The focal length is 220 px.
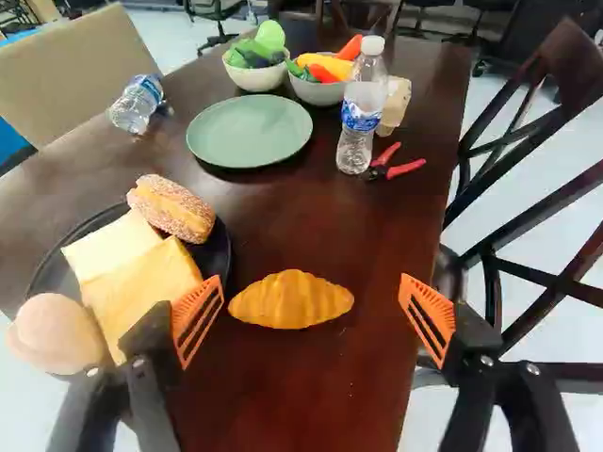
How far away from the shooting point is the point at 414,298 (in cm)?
15.7

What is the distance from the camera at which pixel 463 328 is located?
116mm

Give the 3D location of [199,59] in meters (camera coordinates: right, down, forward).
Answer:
(-0.346, -0.542, 0.691)

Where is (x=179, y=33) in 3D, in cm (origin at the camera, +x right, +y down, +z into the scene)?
(-177.1, -271.1, 296.9)

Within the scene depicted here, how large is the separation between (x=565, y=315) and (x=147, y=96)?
1.644 m

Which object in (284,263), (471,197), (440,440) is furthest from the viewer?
(440,440)

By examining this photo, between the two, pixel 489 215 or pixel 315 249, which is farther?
pixel 489 215

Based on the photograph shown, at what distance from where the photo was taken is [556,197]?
43.2 centimetres

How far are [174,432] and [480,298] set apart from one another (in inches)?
46.49

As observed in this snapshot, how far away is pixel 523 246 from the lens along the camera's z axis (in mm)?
1082

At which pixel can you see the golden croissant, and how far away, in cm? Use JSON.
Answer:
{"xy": [291, 299], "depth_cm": 24.3}

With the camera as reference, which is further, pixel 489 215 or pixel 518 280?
pixel 489 215

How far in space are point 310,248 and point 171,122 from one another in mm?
445

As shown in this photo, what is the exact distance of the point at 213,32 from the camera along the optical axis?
2.974m

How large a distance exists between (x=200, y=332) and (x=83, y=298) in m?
0.204

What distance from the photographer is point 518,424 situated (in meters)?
0.093

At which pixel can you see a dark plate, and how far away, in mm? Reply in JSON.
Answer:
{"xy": [52, 273], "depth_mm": 286}

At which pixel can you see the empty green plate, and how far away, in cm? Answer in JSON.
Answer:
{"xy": [250, 132], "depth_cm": 47.4}

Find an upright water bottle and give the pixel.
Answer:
(357,117)

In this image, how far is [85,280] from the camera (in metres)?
0.265

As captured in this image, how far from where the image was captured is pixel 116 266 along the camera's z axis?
0.271 m
